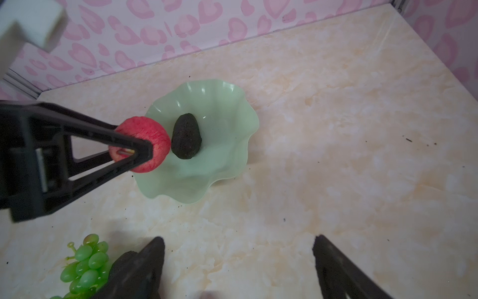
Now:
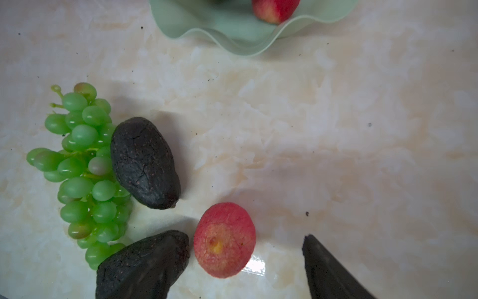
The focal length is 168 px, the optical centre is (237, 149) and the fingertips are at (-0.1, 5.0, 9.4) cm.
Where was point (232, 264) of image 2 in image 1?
out of view
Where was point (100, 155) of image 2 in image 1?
[98, 290]
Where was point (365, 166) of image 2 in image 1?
[287, 252]
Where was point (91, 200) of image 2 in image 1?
out of view
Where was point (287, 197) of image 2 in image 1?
[241, 292]
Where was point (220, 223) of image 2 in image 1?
out of view
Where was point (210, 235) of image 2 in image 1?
out of view
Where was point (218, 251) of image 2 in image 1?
out of view
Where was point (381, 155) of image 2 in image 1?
[295, 241]
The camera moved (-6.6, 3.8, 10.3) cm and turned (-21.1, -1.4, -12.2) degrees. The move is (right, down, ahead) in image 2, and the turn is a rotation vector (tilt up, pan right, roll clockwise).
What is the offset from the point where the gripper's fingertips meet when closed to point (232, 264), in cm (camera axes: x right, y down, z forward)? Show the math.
Match in image 1: out of view, so can't triangulate
Estimated depth ~ 12.5 cm
Right of the camera ~ -0.4 cm
Down from the camera ~ 8.1 cm
Offset = (right, down, depth) - fingertips = (-0.4, 8.1, 12.5) - (-0.1, 5.0, 9.4) = (-0.3, 3.1, 3.1) cm
Is that point where the fingertips would close? no
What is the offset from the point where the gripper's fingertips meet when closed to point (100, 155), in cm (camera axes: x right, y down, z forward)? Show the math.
Match in image 1: (98, 290)
Lens distortion: small, but non-square pixels can throw off triangulation
Estimated depth ~ 16.5 cm
Right of the camera = (x - centre x) * depth / focal length = (100 - 237) * 16.5 / 168 = -13.5 cm
Down from the camera = (y - centre y) * depth / focal length = (155 - 149) * 16.5 / 168 = 0.6 cm
Offset = (right, down, depth) - fingertips = (-13.5, 0.6, 16.5) - (-0.1, 5.0, 9.4) = (-13.4, -4.4, 7.1) cm
Is that point where the fingertips would close? no
